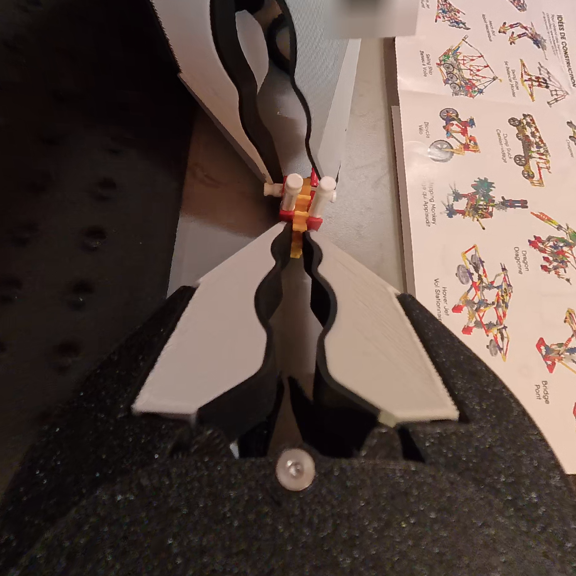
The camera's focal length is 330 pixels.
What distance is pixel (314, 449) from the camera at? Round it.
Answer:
About 15 cm from the camera.
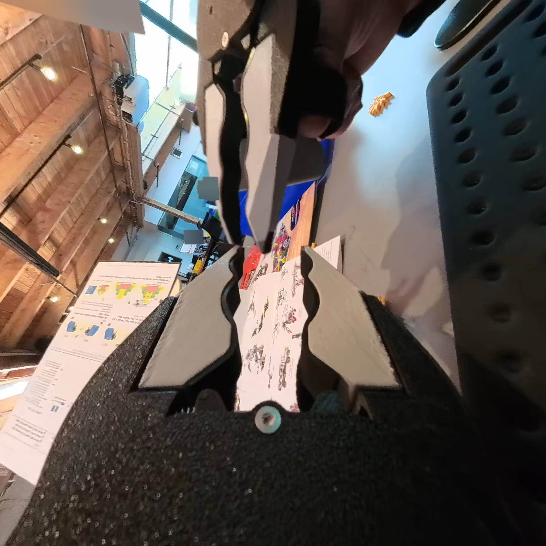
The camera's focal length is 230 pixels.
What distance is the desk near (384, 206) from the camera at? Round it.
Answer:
About 24 cm from the camera.
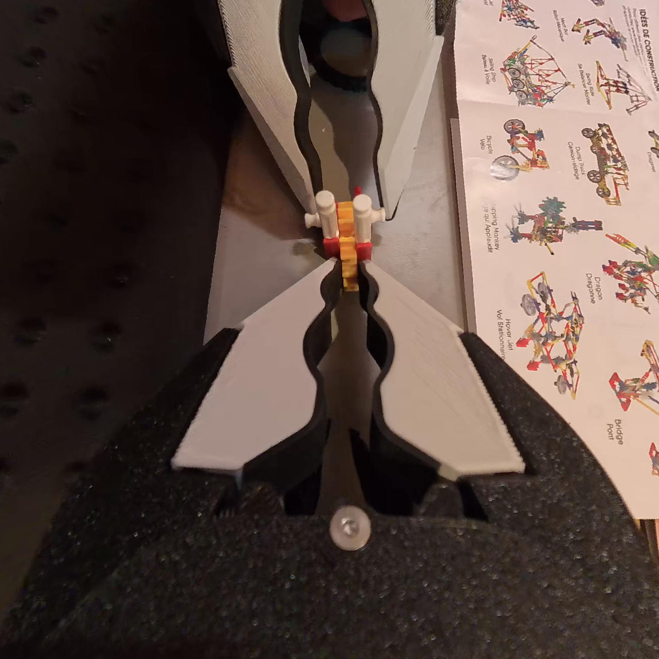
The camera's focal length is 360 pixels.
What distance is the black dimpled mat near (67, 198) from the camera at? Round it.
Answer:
About 13 cm from the camera.
